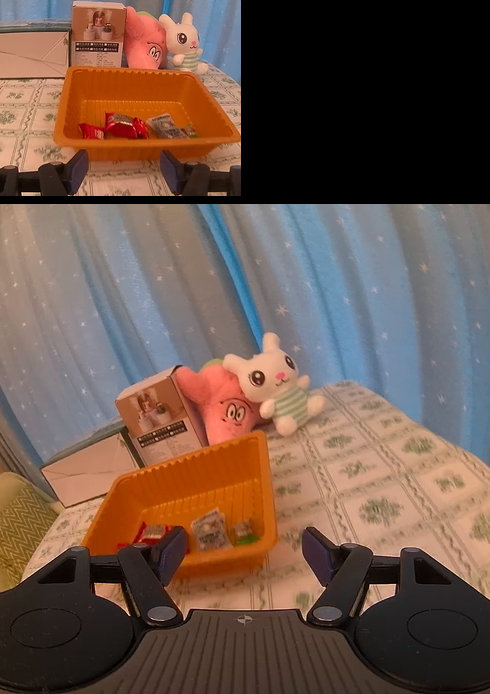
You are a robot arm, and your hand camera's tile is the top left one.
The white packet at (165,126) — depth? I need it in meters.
approximately 0.360 m
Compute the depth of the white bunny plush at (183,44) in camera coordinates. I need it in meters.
approximately 0.538 m
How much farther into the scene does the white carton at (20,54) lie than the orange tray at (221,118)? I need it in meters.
approximately 0.148 m
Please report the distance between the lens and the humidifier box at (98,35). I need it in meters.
approximately 0.514 m
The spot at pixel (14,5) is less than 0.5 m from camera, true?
no
